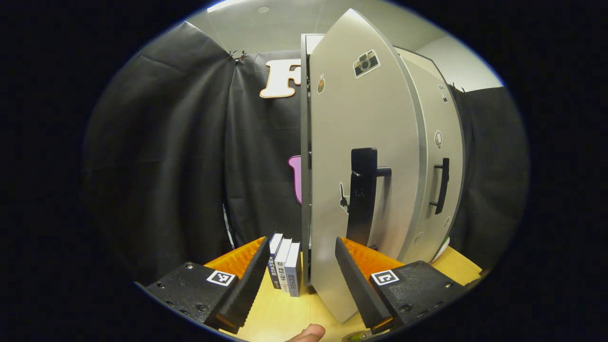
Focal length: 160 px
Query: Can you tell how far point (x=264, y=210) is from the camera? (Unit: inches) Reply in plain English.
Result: The distance from the camera to point (x=264, y=210) comes out to 28.8 inches.
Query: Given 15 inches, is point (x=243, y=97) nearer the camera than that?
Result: no
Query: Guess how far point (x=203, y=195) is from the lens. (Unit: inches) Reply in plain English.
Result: In this image, the depth of point (x=203, y=195) is roughly 19.9 inches.
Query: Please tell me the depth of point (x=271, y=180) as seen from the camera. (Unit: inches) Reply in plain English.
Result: The depth of point (x=271, y=180) is 28.2 inches.
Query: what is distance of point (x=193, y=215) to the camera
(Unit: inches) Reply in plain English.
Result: The camera depth at point (x=193, y=215) is 17.3 inches.
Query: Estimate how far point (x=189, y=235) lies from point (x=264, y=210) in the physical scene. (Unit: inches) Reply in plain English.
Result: From point (x=264, y=210) to point (x=189, y=235) it is 15.9 inches.
